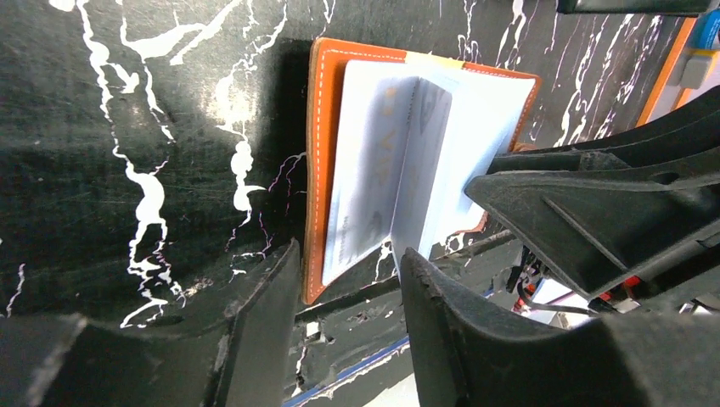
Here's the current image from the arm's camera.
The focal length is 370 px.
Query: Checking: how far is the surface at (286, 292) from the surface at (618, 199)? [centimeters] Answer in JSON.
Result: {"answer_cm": 15}
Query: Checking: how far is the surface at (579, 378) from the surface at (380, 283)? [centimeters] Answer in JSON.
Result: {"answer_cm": 21}
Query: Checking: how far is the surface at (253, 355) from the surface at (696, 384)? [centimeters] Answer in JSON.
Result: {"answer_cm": 8}
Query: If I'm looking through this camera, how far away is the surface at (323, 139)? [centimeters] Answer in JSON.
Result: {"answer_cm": 14}
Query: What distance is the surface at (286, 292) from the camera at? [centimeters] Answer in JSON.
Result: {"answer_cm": 12}
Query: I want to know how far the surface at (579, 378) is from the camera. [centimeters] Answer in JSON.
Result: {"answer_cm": 4}
